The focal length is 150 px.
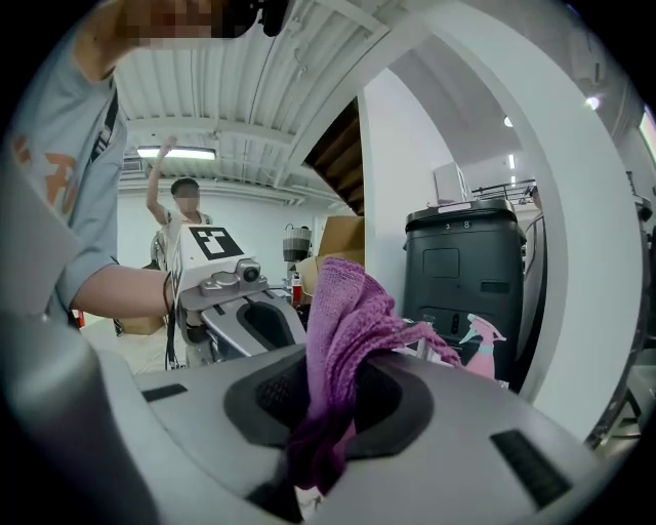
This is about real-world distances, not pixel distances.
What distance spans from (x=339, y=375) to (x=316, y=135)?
2160mm

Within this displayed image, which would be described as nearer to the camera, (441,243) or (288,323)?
(288,323)

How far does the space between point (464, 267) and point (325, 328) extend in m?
0.671

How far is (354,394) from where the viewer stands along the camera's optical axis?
0.249 ft

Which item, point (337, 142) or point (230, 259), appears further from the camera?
point (337, 142)

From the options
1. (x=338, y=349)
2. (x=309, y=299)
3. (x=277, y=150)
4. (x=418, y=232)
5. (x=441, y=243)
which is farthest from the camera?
(x=277, y=150)

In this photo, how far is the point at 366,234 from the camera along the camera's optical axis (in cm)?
92.7

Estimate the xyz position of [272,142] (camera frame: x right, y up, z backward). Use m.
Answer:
(-0.771, 1.632, -1.623)

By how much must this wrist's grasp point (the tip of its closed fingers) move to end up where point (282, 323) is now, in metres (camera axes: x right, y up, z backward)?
(-0.044, -0.005, -0.045)

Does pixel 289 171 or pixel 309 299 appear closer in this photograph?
pixel 309 299

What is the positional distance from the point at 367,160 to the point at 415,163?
0.635 meters

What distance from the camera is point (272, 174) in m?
2.580

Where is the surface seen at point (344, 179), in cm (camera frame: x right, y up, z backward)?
(21.2, 136.3, -222.8)

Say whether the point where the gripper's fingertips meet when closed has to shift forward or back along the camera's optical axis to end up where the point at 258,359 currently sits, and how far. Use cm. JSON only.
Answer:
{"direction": "back", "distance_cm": 3.6}

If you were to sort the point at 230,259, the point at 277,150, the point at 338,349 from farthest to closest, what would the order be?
the point at 277,150 → the point at 230,259 → the point at 338,349

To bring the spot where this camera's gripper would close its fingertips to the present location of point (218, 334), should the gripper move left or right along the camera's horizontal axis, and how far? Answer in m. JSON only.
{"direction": "left", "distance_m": 0.086}

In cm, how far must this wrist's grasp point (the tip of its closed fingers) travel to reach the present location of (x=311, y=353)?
2.9

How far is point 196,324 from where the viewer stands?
0.110m

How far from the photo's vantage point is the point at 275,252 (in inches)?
128.05

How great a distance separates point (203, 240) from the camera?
0.135 meters

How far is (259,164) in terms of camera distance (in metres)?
2.284

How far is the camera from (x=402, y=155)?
3.402 feet

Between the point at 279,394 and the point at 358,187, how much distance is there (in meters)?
2.635

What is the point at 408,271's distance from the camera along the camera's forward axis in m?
0.724

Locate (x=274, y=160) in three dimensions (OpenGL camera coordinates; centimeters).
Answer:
(-96.4, 180.2, -222.6)

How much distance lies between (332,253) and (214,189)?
3.043 meters

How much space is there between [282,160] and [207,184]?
1561 millimetres
